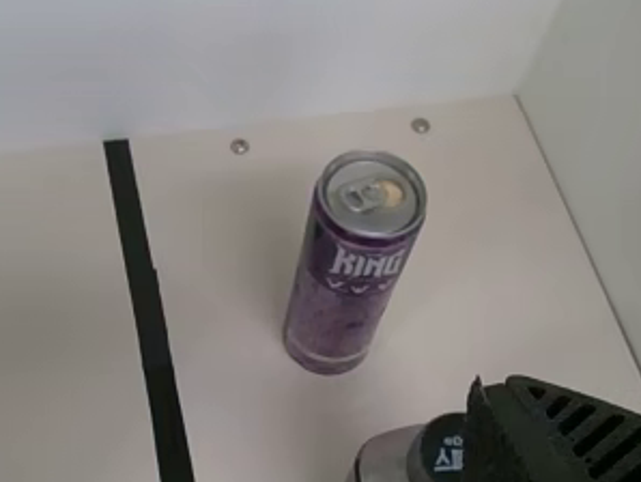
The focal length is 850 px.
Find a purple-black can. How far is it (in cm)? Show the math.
Position in the image: (368, 211)
Opposite edges: (303, 242), (394, 281)
Apparent size = sqrt((394 - 303)^2 + (281 - 242)^2) = 99 px
Actual size: about 5.1 cm
Distance = focal length * actual size / apparent size = 850 * 5.1 / 99 = 43.8 cm
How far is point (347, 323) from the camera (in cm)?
47.9
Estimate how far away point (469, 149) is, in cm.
63.0
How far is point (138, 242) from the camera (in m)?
0.576
